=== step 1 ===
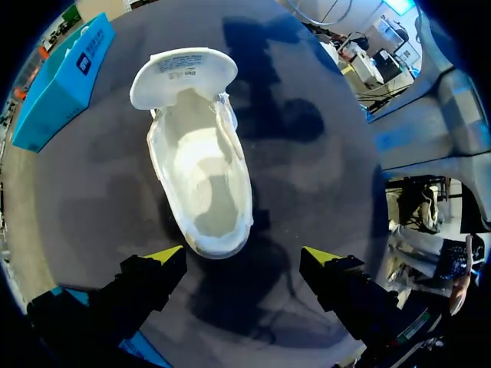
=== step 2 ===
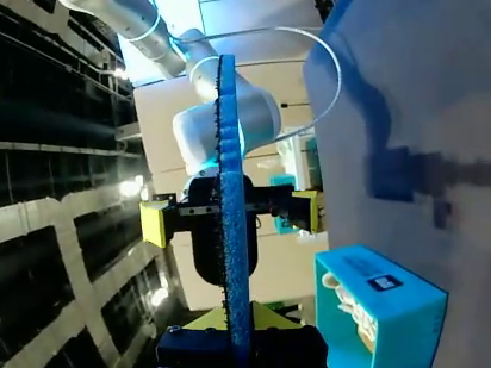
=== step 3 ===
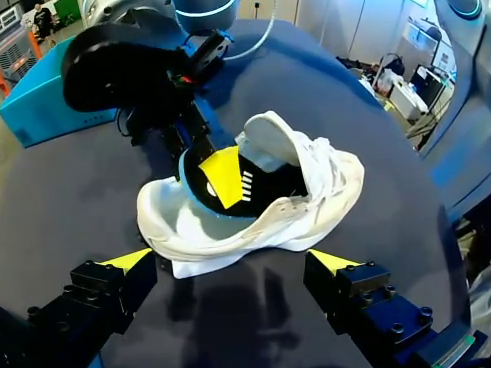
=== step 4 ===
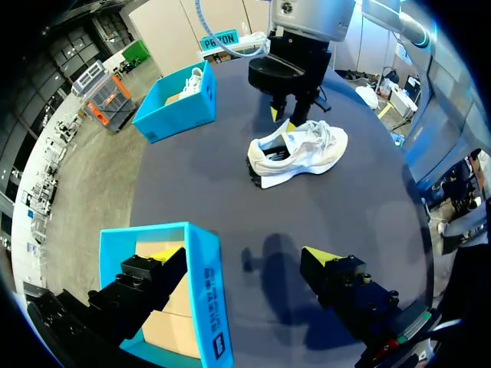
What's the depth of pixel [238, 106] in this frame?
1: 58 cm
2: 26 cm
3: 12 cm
1
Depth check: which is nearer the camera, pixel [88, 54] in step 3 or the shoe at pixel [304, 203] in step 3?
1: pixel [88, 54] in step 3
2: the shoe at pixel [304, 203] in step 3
1
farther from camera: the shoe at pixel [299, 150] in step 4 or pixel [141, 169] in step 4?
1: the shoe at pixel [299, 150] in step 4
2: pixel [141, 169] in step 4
2
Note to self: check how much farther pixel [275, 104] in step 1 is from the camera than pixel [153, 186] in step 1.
4 cm
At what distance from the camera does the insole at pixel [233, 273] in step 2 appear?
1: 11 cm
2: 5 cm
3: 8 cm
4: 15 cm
3
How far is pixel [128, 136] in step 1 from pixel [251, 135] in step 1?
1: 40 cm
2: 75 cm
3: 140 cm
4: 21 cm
4
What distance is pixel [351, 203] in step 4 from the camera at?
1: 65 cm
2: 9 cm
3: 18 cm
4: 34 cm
4
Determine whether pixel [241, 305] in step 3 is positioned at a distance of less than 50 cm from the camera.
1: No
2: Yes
2
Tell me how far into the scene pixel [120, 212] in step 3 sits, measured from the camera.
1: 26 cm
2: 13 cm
1
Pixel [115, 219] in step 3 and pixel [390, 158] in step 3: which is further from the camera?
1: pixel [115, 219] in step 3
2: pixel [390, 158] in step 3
2
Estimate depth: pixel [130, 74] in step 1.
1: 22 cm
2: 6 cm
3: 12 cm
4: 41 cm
1
